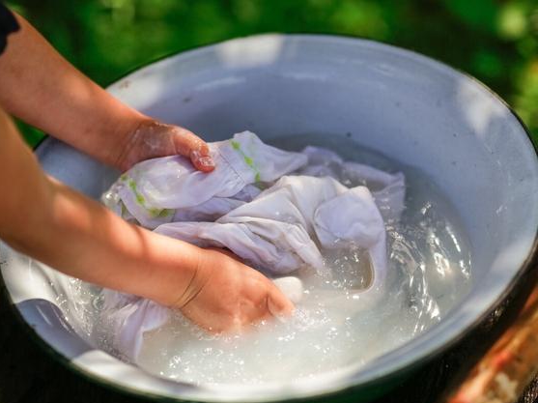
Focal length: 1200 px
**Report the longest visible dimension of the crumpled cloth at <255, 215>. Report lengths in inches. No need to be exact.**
about 11 inches

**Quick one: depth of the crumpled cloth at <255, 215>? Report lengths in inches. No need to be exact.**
about 40 inches

